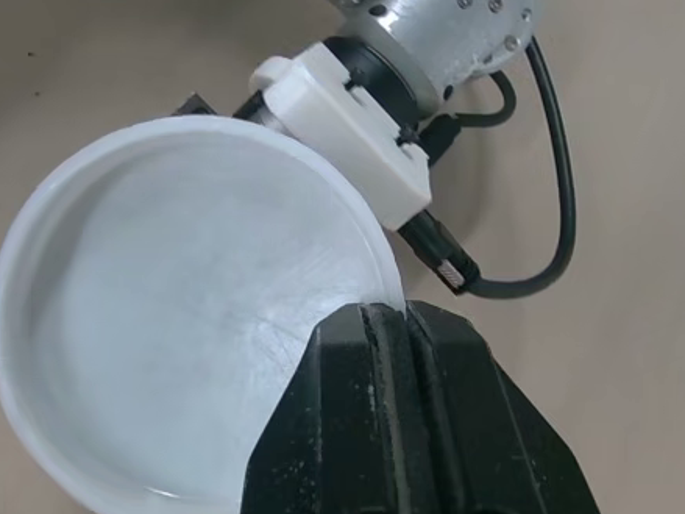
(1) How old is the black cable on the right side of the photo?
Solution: The photo cannot show its age.
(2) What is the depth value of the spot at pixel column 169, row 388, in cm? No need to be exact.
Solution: 11 cm
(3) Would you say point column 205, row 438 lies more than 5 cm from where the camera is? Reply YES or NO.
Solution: YES
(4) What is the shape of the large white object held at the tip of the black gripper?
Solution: The large white object is round.
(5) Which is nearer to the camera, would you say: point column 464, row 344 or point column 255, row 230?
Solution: point column 464, row 344
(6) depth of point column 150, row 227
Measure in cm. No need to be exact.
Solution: 10 cm
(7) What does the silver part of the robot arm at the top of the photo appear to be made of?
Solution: Metal
